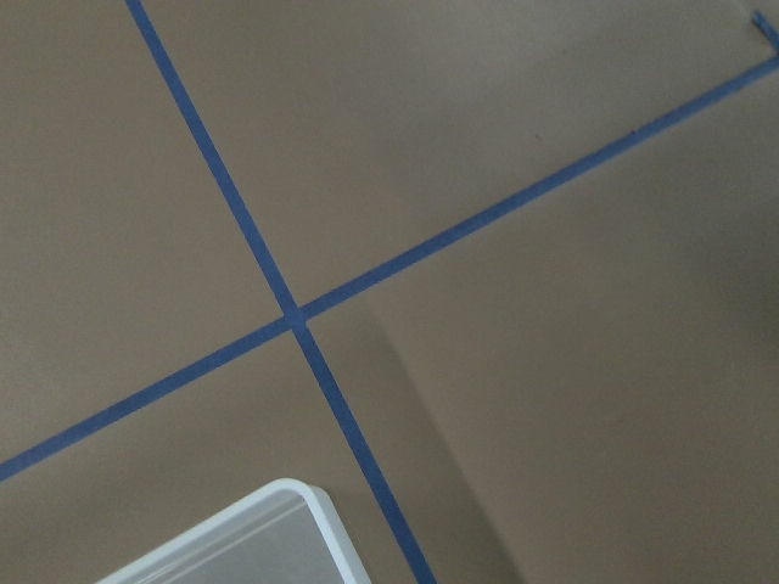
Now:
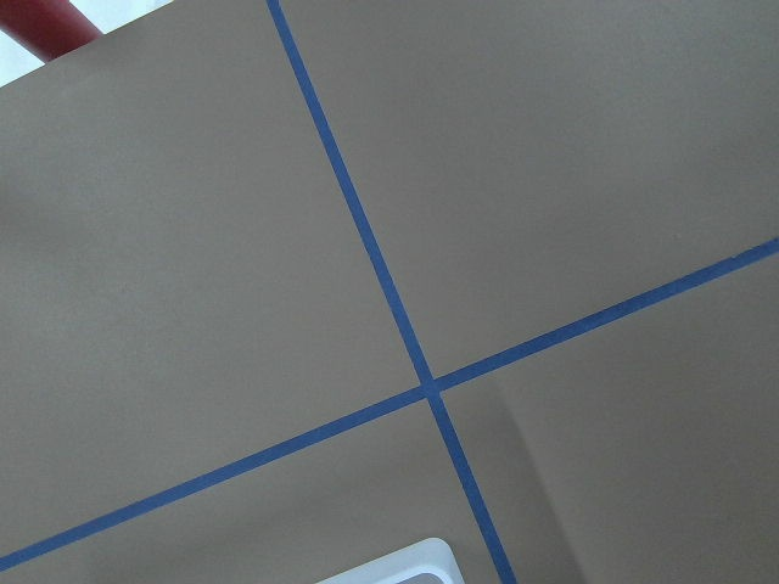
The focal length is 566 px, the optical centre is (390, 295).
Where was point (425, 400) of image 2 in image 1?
[290, 332]
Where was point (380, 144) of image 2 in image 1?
[221, 64]
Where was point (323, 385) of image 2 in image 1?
[167, 328]
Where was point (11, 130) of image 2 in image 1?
out of view
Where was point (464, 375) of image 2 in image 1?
[331, 299]
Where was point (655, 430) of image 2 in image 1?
[538, 333]
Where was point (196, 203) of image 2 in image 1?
[6, 140]
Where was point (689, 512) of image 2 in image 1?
[583, 416]
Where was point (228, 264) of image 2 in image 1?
[46, 204]
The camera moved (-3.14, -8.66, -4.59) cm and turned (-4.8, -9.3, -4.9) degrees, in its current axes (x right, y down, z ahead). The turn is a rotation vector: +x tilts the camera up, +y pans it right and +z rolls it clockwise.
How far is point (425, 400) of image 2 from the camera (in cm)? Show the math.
Match in image 1: (290, 332)
Lens distortion: small
Without the rotation = (290, 332) rotated by (4.8, 9.3, 4.9) degrees = (382, 280)
Disparity in y = 280 − 400 = -120 px
Pixels from centre = 280 − 295 = -15 px
Depth = (focal length × move down − pixels from centre × move ahead) / disparity = (566 × (-8.66) − (-15) × (-4.59)) / (-120) = (-4901.56 − 68.85) / (-120) = -4970.41 / (-120) = 41.4 cm
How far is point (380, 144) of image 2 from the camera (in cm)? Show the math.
Match in image 1: (221, 64)
Lens distortion: small
Without the rotation = (221, 64) rotated by (4.8, 9.3, 4.9) degrees = (335, 5)
Disparity in y = 5 − 144 = -139 px
Pixels from centre = 5 − 295 = -290 px
Depth = (focal length × move down − pixels from centre × move ahead) / disparity = (566 × (-8.66) − (-290) × (-4.59)) / (-139) = (-4901.56 − 1331.1) / (-139) = -6232.66 / (-139) = 44.8 cm
